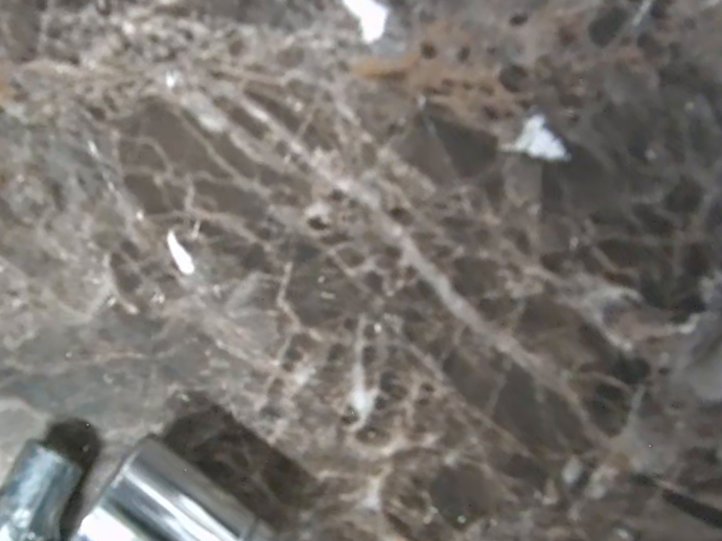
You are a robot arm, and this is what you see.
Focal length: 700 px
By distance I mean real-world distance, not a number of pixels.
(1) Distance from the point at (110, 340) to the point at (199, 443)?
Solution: 1.8 centimeters.
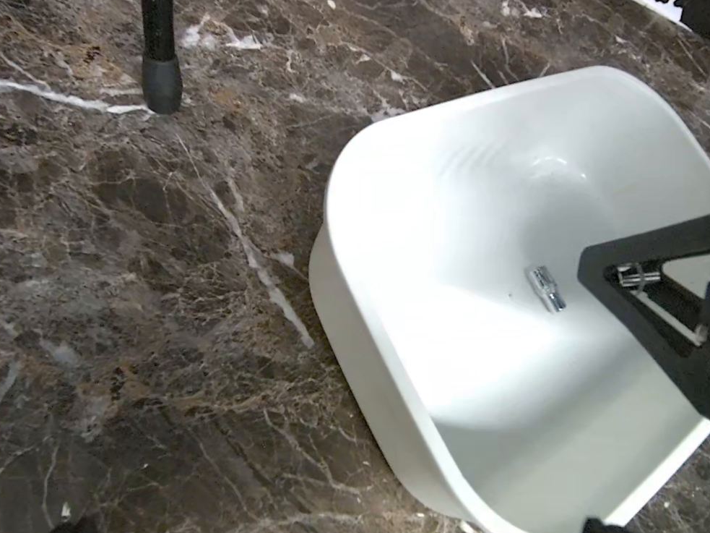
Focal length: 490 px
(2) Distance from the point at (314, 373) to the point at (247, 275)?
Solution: 5.2 centimeters.
